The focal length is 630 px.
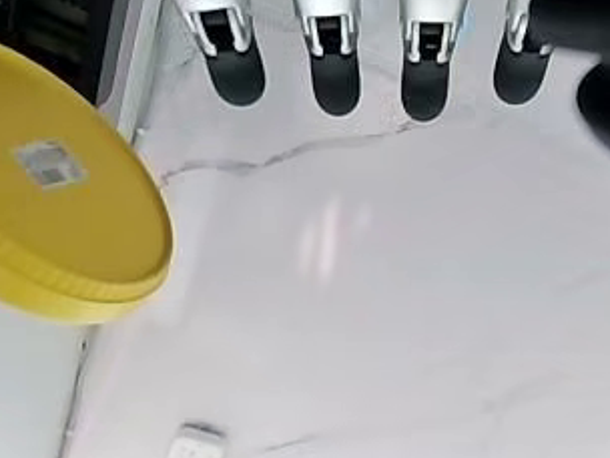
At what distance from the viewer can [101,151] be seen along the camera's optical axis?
1.479ft

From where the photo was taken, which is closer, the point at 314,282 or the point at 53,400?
the point at 314,282

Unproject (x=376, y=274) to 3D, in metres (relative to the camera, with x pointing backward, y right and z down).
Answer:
(-0.720, 0.083, 0.052)

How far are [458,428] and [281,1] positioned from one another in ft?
1.907

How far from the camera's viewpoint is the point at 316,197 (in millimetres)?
685

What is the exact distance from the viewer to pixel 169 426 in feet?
2.857

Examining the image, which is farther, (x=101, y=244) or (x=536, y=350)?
(x=536, y=350)

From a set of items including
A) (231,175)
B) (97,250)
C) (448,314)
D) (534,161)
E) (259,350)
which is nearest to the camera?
(97,250)

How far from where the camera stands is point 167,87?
0.653 meters

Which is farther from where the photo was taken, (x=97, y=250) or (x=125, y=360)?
(x=125, y=360)

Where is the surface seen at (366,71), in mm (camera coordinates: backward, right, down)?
(-619, 61, -153)

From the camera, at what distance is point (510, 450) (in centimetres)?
84.1

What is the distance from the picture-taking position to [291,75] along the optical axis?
630 millimetres

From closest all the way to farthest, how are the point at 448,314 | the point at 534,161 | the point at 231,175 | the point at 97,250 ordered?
the point at 97,250, the point at 534,161, the point at 231,175, the point at 448,314

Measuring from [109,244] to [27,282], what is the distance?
6.9 cm

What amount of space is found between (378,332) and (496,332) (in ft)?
0.483

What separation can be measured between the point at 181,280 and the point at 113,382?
7.38 inches

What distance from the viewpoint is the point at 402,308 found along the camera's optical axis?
0.739 metres

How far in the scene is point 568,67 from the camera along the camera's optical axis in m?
0.585

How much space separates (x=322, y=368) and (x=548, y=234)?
329 millimetres

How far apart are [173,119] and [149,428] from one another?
43.6cm

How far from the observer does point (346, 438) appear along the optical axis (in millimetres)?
855

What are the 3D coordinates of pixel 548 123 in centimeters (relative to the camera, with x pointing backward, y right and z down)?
(-61.5, 24.9, -10.9)
